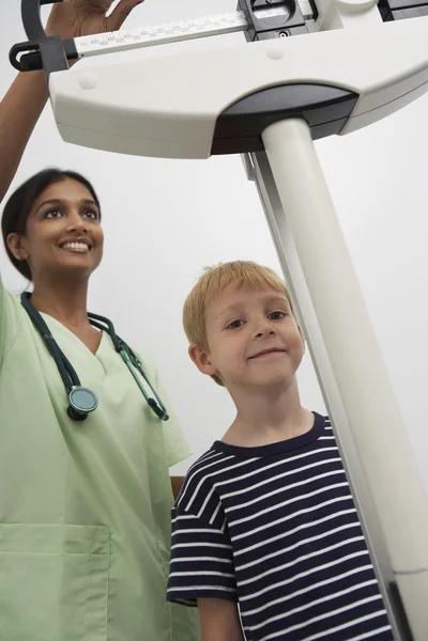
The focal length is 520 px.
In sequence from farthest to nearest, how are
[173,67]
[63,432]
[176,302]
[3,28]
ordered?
1. [3,28]
2. [176,302]
3. [63,432]
4. [173,67]

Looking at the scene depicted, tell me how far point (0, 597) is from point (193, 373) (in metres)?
0.47

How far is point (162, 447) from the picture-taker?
727mm

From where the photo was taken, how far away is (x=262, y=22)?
0.47 metres

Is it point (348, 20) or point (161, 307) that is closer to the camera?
point (348, 20)

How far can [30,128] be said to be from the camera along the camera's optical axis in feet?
1.95

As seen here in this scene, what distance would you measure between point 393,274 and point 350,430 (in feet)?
1.85

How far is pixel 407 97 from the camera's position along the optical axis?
1.49 feet

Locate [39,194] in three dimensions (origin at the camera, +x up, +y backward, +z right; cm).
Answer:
(20, -82, -28)

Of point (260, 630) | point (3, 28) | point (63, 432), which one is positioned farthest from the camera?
point (3, 28)

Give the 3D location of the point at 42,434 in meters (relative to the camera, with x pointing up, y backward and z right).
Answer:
(-0.13, -0.58, -0.19)

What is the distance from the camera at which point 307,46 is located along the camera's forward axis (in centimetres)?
42

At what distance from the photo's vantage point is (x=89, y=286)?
96cm

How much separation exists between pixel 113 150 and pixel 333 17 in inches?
9.5

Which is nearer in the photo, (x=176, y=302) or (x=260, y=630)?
(x=260, y=630)

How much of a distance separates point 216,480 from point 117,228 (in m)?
0.59

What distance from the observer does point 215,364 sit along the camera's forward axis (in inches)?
25.5

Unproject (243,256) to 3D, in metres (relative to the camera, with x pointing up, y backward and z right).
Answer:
(0.12, -0.97, 0.06)

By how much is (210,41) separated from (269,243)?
511mm

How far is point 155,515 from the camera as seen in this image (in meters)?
0.69

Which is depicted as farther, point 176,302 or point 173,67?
point 176,302

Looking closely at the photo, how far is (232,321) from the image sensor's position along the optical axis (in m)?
0.64

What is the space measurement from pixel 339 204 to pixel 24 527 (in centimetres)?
71
